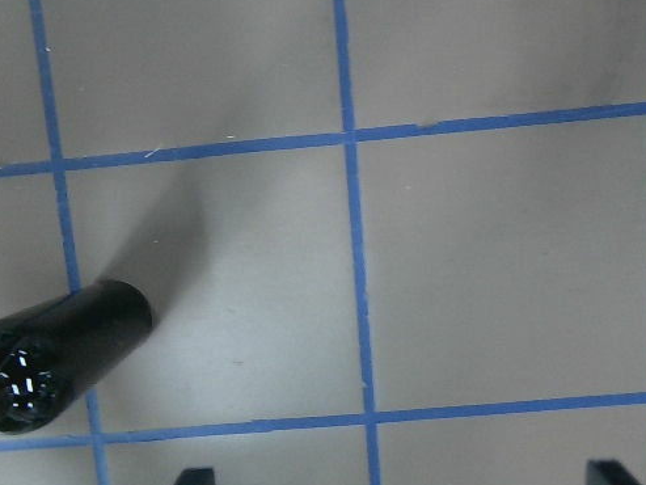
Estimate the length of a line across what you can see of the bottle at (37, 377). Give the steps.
Real size ≈ 7.0 cm
Edge pixels: (14, 315), (53, 418)
Size in the image = √((53 - 14)² + (418 - 315)²) = 110 px
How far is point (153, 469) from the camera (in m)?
0.531
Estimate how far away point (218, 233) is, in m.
0.500
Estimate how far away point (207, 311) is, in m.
0.509
